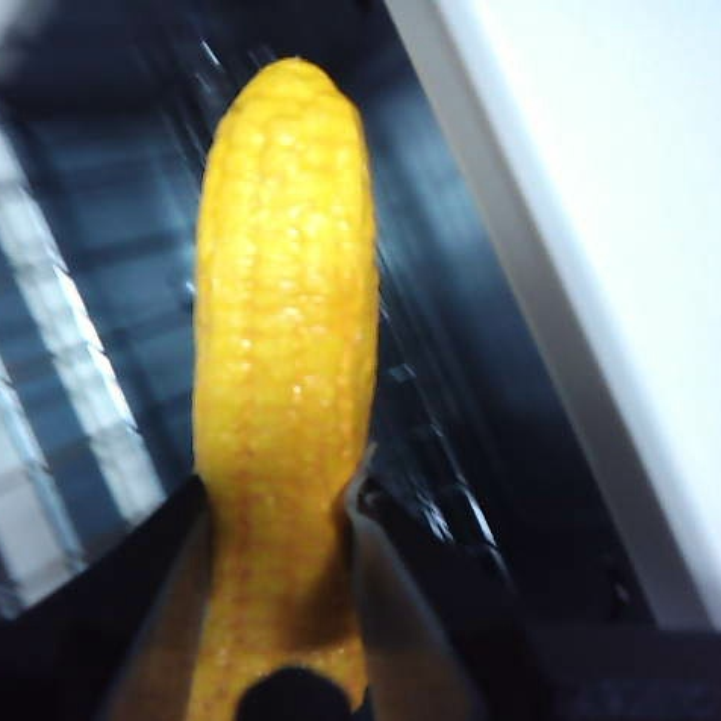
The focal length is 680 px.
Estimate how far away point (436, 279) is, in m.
0.290
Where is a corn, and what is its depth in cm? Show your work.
Position in the image: (287, 317)
Endpoints: (278, 667), (291, 60)
Apparent size = sqrt((291 - 278)^2 + (667 - 60)^2) = 607 px
Actual size: about 10.4 cm
Depth = focal length * actual size / apparent size = 680 * 10.4 / 607 = 11.7 cm
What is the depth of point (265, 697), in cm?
11.4
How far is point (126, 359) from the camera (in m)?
0.257
